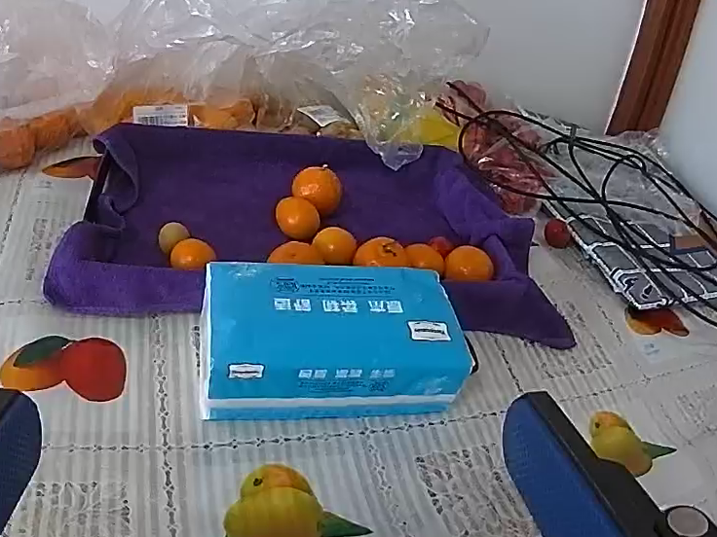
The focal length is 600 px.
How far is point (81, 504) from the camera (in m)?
0.285
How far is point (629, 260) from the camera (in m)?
0.494
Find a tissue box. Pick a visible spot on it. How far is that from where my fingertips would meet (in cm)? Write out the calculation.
Where the fingertips would meet: pixel (270, 386), depth ~ 13.1 cm
Tissue box: pixel (295, 342), depth ~ 32.5 cm
Forward = object depth - fingertip depth = 32.5 - 13.1 = 19.4 cm
Right of the fingertips ~ 1.3 cm
Down from the fingertips ~ 2.7 cm
Total distance = sqrt(forward**2 + right**2 + down**2) = sqrt(19.4**2 + 1.3**2 + 2.7**2) = 19.6 cm
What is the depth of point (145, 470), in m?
0.310
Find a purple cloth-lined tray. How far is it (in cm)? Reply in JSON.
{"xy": [220, 184], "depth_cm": 54.3}
